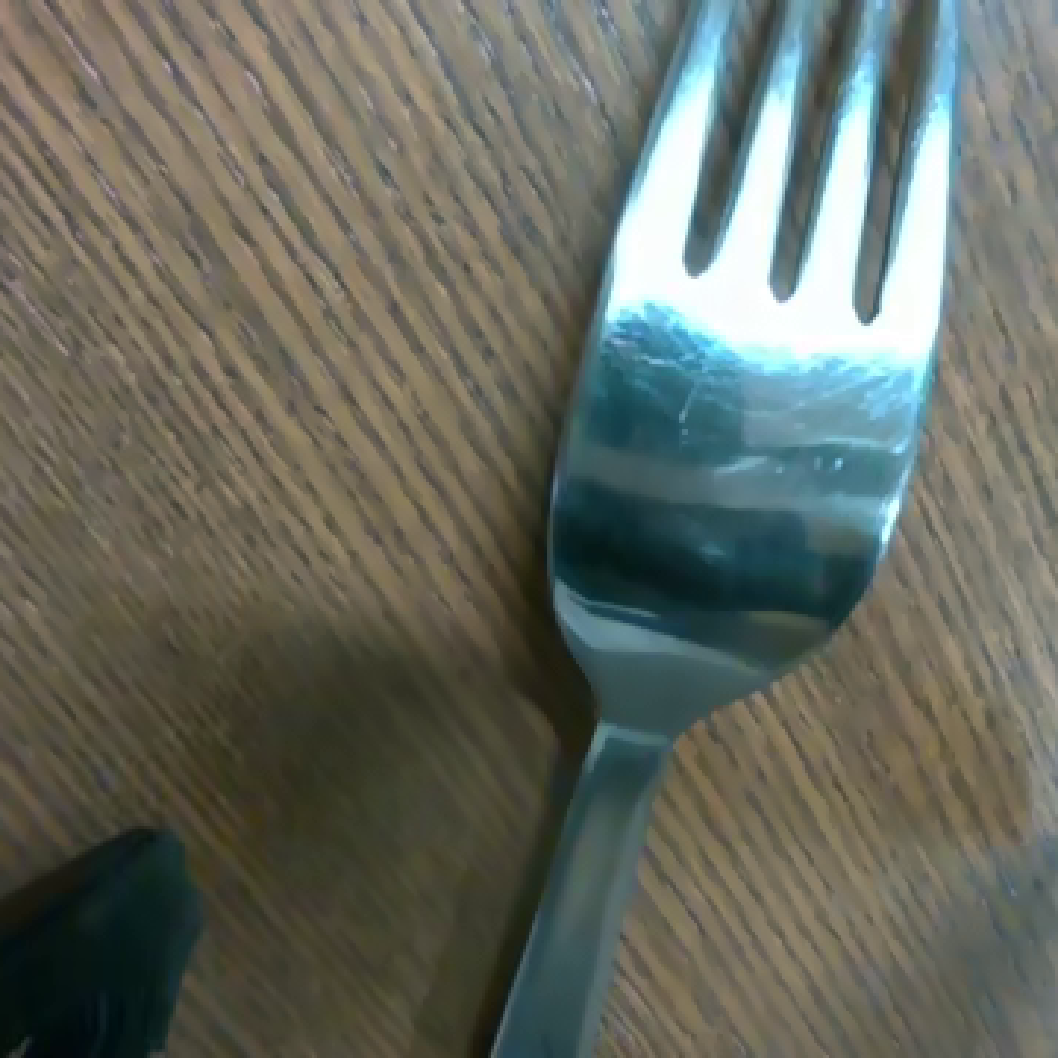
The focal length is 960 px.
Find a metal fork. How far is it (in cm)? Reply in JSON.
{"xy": [739, 445], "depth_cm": 7.4}
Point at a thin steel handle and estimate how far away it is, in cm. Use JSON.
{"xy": [556, 1000], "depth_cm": 10.4}
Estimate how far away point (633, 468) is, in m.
0.075
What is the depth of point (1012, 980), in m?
0.109
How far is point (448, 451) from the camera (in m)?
0.086
